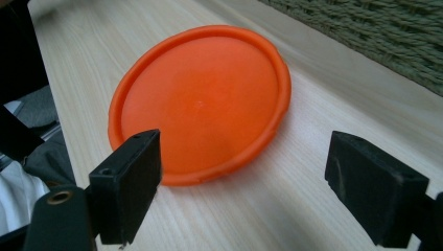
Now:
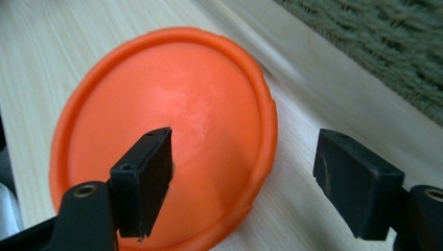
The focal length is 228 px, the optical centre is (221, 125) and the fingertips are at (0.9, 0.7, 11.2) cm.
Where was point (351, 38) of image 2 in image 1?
[339, 24]
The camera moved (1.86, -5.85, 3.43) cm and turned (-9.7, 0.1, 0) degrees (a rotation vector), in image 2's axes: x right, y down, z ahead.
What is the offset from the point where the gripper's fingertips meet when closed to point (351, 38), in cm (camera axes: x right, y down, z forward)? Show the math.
Match in image 1: (339, 24)
Lens distortion: small
Corrected for the turn = (339, 24) rotated by (9.7, -0.1, 0) degrees = (350, -26)
Disparity in y = -26 − 38 = -64 px
Pixels from centre = -26 − 125 = -151 px
Depth = (focal length × move down − pixels from centre × move ahead) ÷ disparity = (228 × (-5.85) − (-151) × 3.43) ÷ (-64) = (-1333.8 − (-517.93)) ÷ (-64) = -815.87 ÷ (-64) = 12.7 cm
Right of the camera = (x − centre x) × depth ÷ focal length = (351 − 221) × 12.7 ÷ 228 = 7.2 cm
Down from the camera = (y − centre y) × depth ÷ focal length = (38 − 125) × 12.7 ÷ 228 = -4.8 cm
From the fingertips = (right, down, depth) − fingertips = (7.2, -4.8, 12.7) − (0.9, 0.7, 11.2) = (6.3, -5.5, 1.5) cm
Between the fingers? no
